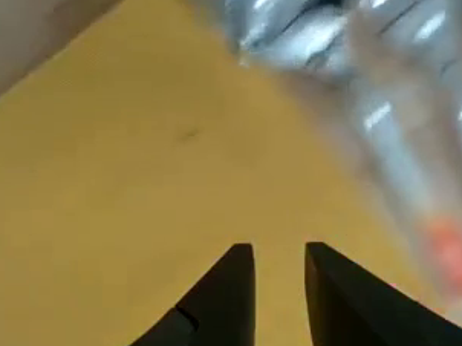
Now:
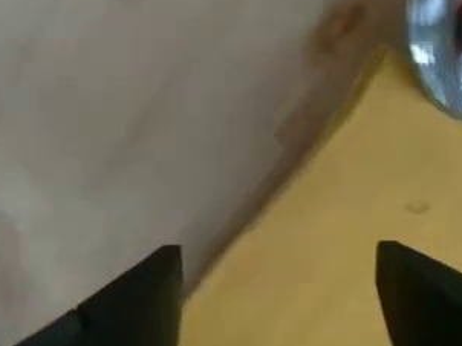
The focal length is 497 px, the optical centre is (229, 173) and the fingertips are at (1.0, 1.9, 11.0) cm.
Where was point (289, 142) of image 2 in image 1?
[63, 30]
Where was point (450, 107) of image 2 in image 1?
[219, 26]
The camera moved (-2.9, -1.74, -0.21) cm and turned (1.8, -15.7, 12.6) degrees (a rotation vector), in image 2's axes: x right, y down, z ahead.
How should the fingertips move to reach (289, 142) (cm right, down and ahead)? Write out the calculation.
Same point in image 1: (63, 30)
Lens distortion: small
Without the rotation = (63, 30) rotated by (-1.8, 15.7, -12.6) degrees = (181, 77)
Disparity in x = 181 - 289 = -108 px
Pixels from centre = 181 - 229 = -48 px
Depth = (focal length * move right - pixels from centre * move ahead) / disparity = (497 * (-2.9) - (-48) * (-0.21)) / (-108) = (-1441.3 - 10.08) / (-108) = -1451.38 / (-108) = 13.4 cm
Right of the camera = (x - centre x) * depth / focal length = (289 - 229) * 13.4 / 497 = 1.6 cm
Down from the camera = (y - centre y) * depth / focal length = (142 - 173) * 13.4 / 497 = -0.8 cm
From the fingertips = (right, down, depth) - fingertips = (1.6, -0.8, 13.4) - (1.0, 1.9, 11.0) = (0.6, -2.7, 2.4) cm
Between the fingers? no
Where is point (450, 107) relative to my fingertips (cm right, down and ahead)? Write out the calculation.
Same point in image 1: (219, 26)
Lens distortion: small
Without the rotation = (219, 26) rotated by (-1.8, 15.7, -12.6) degrees = (325, 30)
Disparity in x = 325 - 450 = -125 px
Pixels from centre = 325 - 229 = 96 px
Depth = (focal length * move right - pixels from centre * move ahead) / disparity = (497 * (-2.9) - 96 * (-0.21)) / (-125) = (-1441.3 - (-20.16)) / (-125) = -1421.14 / (-125) = 11.4 cm
Right of the camera = (x - centre x) * depth / focal length = (450 - 229) * 11.4 / 497 = 5.1 cm
Down from the camera = (y - centre y) * depth / focal length = (107 - 173) * 11.4 / 497 = -1.5 cm
From the fingertips = (right, down, depth) - fingertips = (5.1, -1.5, 11.4) - (1.0, 1.9, 11.0) = (4.1, -3.4, 0.4) cm
Between the fingers? no
